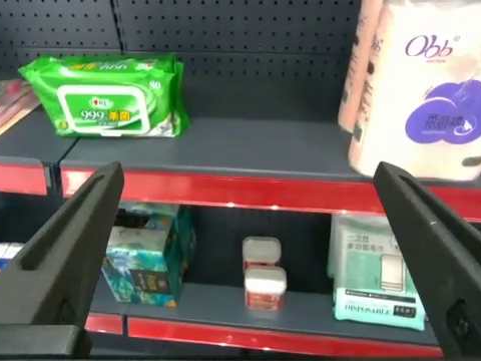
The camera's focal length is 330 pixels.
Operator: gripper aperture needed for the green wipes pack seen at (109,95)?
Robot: 107 mm.
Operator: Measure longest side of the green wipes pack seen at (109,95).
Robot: 189 mm.
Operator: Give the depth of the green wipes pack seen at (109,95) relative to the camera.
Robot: 426 mm.
